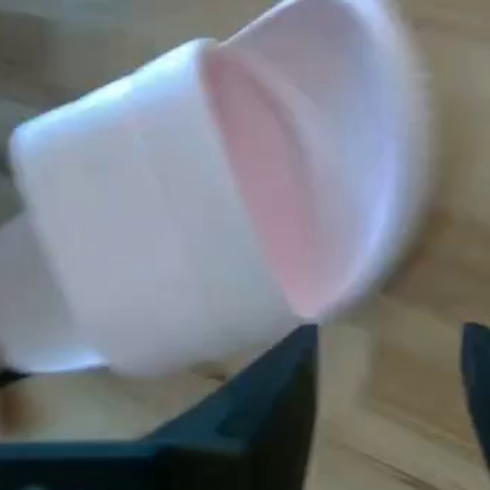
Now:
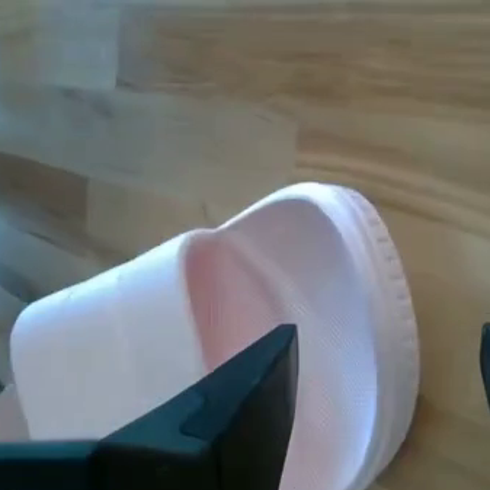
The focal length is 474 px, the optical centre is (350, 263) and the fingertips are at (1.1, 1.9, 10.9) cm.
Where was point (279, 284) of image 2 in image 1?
[295, 108]
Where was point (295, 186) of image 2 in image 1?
out of view
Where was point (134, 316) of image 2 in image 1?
[154, 130]
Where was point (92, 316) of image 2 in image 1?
[103, 126]
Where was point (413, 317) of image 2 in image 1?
[438, 129]
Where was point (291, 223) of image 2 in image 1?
[312, 28]
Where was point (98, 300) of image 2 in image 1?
[108, 111]
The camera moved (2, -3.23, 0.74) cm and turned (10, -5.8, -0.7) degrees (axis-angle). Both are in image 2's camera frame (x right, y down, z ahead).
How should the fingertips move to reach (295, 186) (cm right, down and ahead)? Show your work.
Match in image 1: out of view, so can't triangulate
Depth ≈ 13.9 cm
Right of the camera = (x - centre x) * depth / focal length = (295 - 350) * 13.9 / 474 = -1.6 cm
Down from the camera = (y - centre y) * depth / focal length = (186 - 263) * 13.9 / 474 = -2.3 cm
Offset = (right, down, depth) - fingertips = (-1.6, -2.3, 13.9) - (1.1, 1.9, 10.9) = (-2.7, -4.2, 3.0) cm
If I closed now, would that point be between the fingertips? no
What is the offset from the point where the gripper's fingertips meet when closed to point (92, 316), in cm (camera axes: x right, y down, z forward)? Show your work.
Match in image 1: (103, 126)
Lens distortion: small
Corrected for the turn = (103, 126) rotated by (-10, 5.8, 0.7) degrees = (169, 214)
Shift in y = 214 - 316 = -102 px
Pixels from centre = 214 - 263 = -49 px
Depth = (focal length * move down - pixels from centre * move ahead) / shift = (474 * (-3.23) - (-49) * 0.74) / (-102) = (-1531.02 - (-36.26)) / (-102) = -1494.76 / (-102) = 14.7 cm
Right of the camera ≈ -8.2 cm
Down from the camera ≈ 1.6 cm
Offset = (right, down, depth) - fingertips = (-8.2, 1.6, 14.7) - (1.1, 1.9, 10.9) = (-9.3, -0.3, 3.8) cm
If I closed now, would that point be between the fingertips? no
